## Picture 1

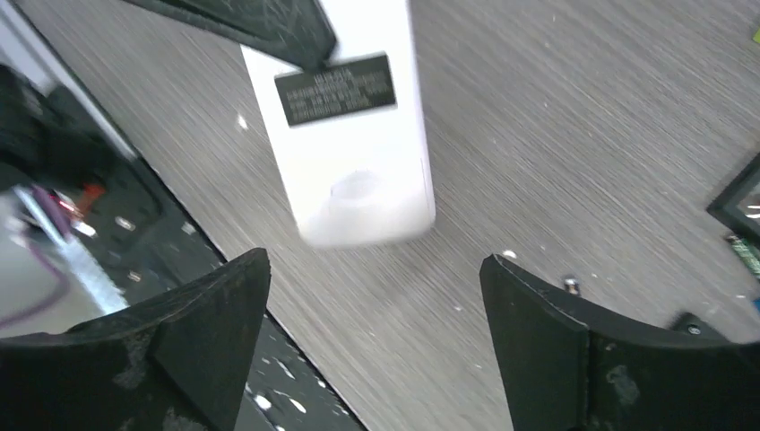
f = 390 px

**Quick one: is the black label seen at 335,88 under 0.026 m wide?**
Yes.

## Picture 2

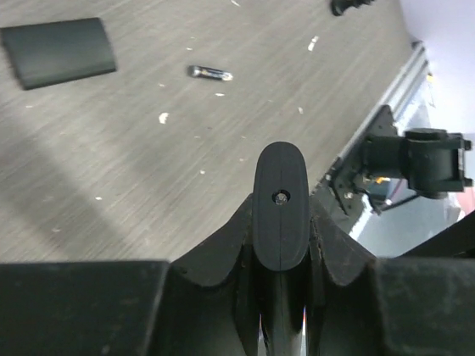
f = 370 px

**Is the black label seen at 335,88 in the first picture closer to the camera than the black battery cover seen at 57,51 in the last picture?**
Yes.

